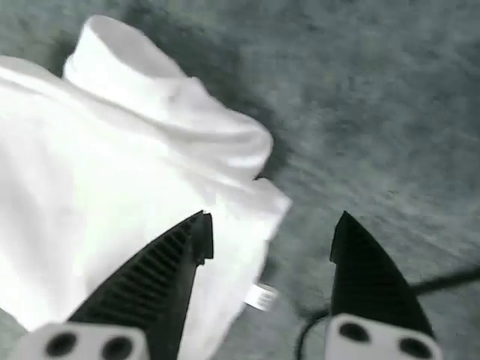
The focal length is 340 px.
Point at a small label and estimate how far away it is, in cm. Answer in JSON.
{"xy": [260, 298], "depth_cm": 16.5}
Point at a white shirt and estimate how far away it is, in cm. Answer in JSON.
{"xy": [98, 188], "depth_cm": 15.5}
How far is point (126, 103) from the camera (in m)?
0.14
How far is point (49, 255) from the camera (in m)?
0.16
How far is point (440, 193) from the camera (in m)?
0.14
